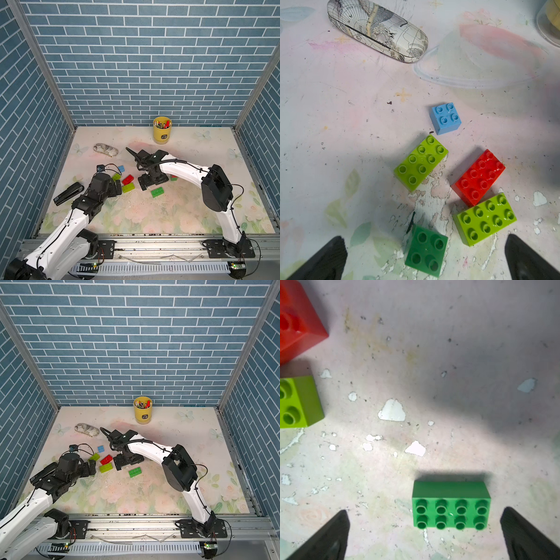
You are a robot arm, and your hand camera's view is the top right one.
Give the fingertip-relative position of the blue brick at column 445, row 118, gripper frame. In inches, please. To touch the blue brick at column 445, row 118, the robot must shift its gripper 1.1 inches right, 0.7 inches up and 5.7 inches forward.
Should the TCP slide left or right to align with the red brick at column 479, row 177? To reach the red brick at column 479, row 177, the hand has to go right.
Horizontal and vertical move so the jaws point at the untouched square green brick at column 427, row 250? In inches, please. The planar move that aligns the end effector with the untouched square green brick at column 427, row 250 is 0.1 inches right and 2.2 inches down.
How far is the red brick at column 479, row 177 in front of your fingers, counting only the gripper's forward direction? In inches, please. In the pointing direction, the distance still to close between the jaws and the red brick at column 479, row 177 is 3.8 inches.
Looking down the gripper's axis, how far ahead of the tips is the untouched square green brick at column 427, row 250? In inches, please. Along where the gripper points, the separation between its tips and the untouched square green brick at column 427, row 250 is 1.1 inches.
